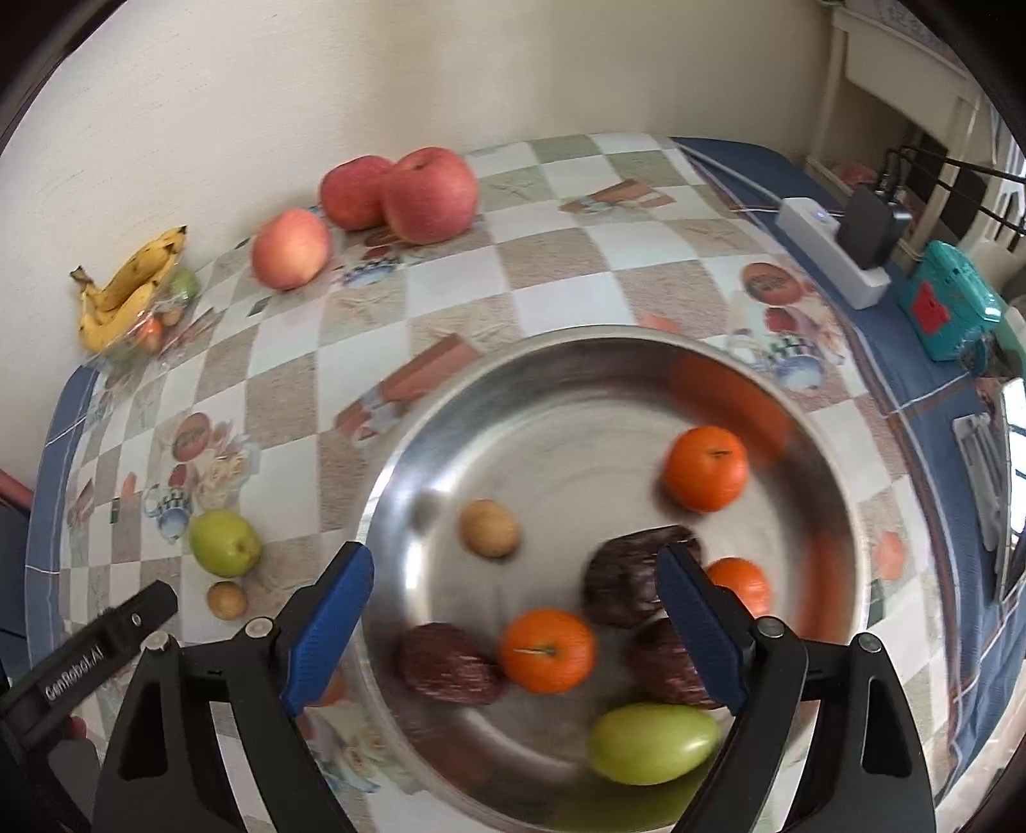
Look at the small brown fruit near x=489, y=527. Is the green fruit near x=651, y=742 farther from the camera than that, or closer?
Closer.

To get the steel bowl near x=828, y=462 over to the small brown fruit near x=489, y=527, would it have to go right or left in the image?
Left.

To get to the steel bowl near x=828, y=462, must the green fruit near x=651, y=742 move right or left in the picture?
Right.

For grasp planning: is the width of the small brown fruit near x=489, y=527 more than 4 cm? (Y/N)
N.

With respect to the image's vertical axis, is the steel bowl near x=828, y=462 displaced down or up from the green fruit near x=651, y=742?
Up.

Starting from the green fruit near x=651, y=742, which way in the image do you go to reach the small brown fruit near x=489, y=527: up or down?
Up.

